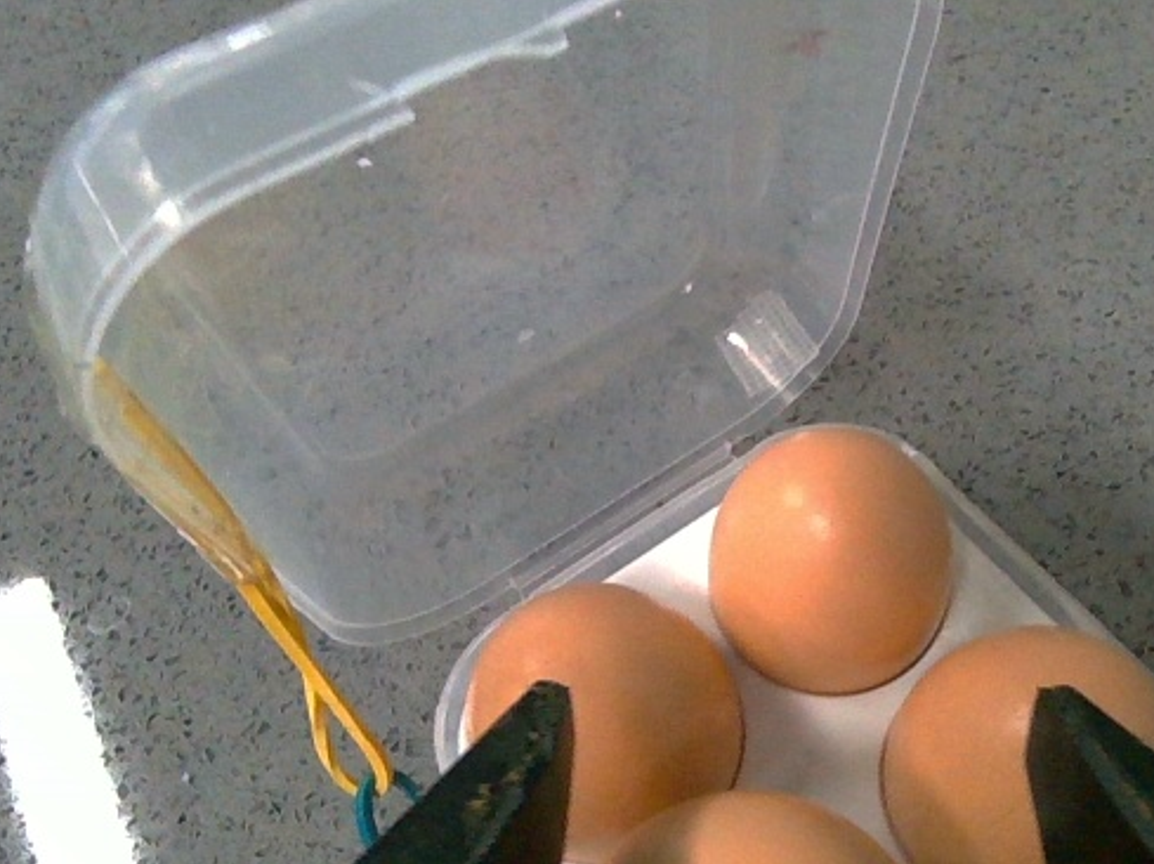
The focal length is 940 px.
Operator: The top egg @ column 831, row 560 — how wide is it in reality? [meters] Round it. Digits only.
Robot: 0.04
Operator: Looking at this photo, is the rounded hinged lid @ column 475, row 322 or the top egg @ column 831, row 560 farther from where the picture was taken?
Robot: rounded hinged lid
